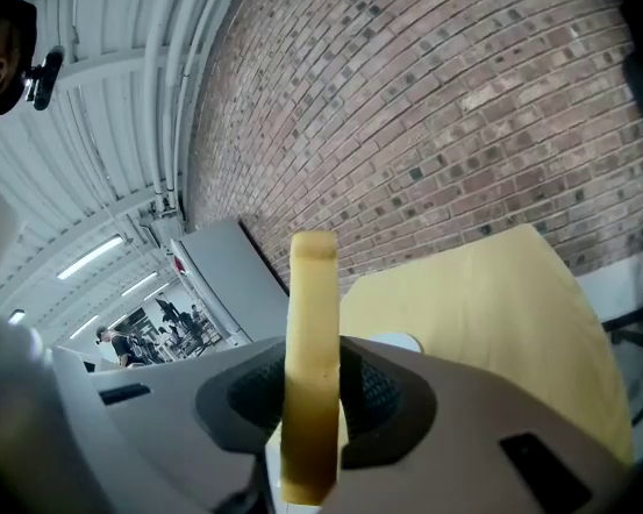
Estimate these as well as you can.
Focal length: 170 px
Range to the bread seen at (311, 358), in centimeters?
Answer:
About 8.0 centimeters
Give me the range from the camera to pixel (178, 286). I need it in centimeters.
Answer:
About 463.3 centimeters
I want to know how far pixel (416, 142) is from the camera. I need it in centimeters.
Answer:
About 52.4 centimeters
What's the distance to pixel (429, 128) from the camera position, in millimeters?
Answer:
About 472 millimeters
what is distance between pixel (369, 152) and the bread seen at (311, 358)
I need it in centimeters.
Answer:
About 76.5 centimeters
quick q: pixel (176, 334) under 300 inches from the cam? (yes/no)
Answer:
Yes
